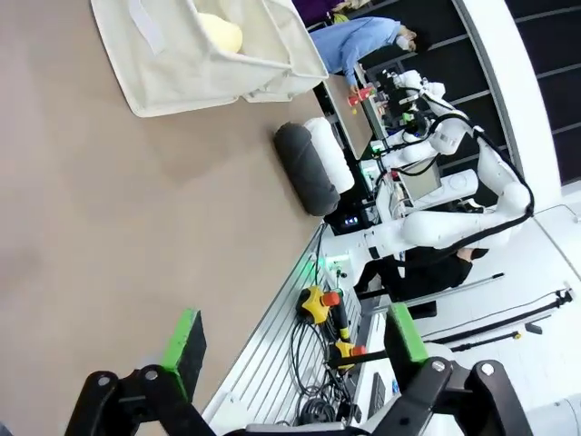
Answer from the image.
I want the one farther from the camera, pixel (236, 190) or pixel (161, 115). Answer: pixel (236, 190)
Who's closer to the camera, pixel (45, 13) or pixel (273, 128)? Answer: pixel (45, 13)
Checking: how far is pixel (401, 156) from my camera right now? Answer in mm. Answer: 2016 mm
